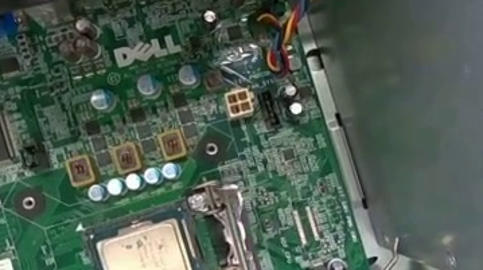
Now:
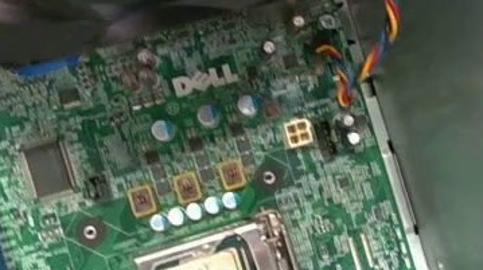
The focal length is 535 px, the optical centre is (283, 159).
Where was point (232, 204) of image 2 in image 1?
[172, 175]
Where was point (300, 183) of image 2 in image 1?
[244, 155]
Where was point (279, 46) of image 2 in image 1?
[222, 16]
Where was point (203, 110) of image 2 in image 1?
[143, 80]
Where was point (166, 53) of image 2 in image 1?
[107, 23]
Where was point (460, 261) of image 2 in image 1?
[401, 231]
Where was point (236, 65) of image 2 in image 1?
[178, 36]
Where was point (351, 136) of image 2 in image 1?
[294, 106]
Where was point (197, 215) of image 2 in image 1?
[136, 185]
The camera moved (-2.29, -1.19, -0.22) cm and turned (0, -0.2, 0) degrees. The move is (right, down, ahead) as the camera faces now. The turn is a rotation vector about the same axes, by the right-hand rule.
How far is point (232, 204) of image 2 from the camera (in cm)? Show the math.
Match in image 1: (172, 175)
Lens distortion: small
With the camera's turn undone = (172, 175) rotated by (0, 0.2, 0) degrees = (174, 175)
Parallax in x = 174 - 232 = -58 px
Pixels from centre = 174 - 283 = -109 px
Depth = (focal length × move right - pixels from centre × move ahead) / parallax = (535 × (-2.29) - (-109) × (-0.22)) / (-58) = (-1225.15 - 23.98) / (-58) = -1249.13 / (-58) = 21.5 cm
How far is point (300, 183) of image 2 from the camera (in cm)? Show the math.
Match in image 1: (244, 155)
Lens distortion: small
With the camera's turn undone = (244, 155) rotated by (0, 0.2, 0) degrees = (246, 155)
Parallax in x = 246 - 300 = -54 px
Pixels from centre = 246 - 283 = -37 px
Depth = (focal length × move right - pixels from centre × move ahead) / parallax = (535 × (-2.29) - (-37) × (-0.22)) / (-54) = (-1225.15 - 8.14) / (-54) = -1233.29 / (-54) = 22.8 cm
